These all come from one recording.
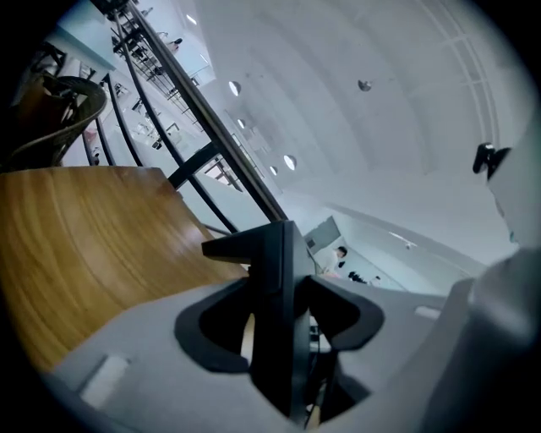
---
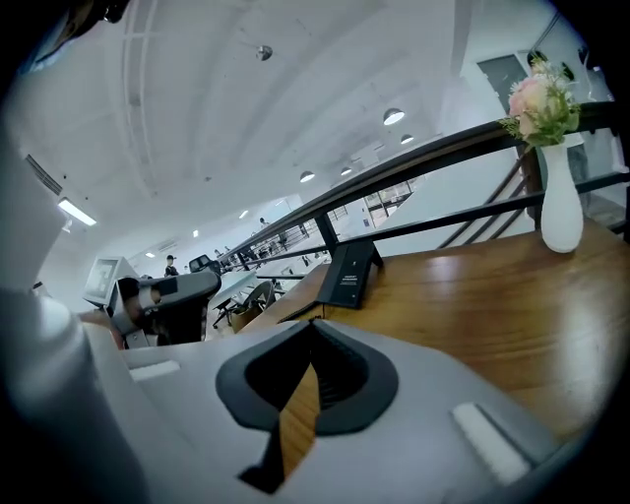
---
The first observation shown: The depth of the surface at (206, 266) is 432 mm.
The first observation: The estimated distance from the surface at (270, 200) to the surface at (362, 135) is 3642 mm.
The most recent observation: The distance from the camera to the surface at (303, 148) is 4939 mm.
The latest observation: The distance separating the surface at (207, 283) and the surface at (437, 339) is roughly 377 mm.
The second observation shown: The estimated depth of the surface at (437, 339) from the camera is 203 mm.
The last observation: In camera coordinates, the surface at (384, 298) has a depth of 384 mm.
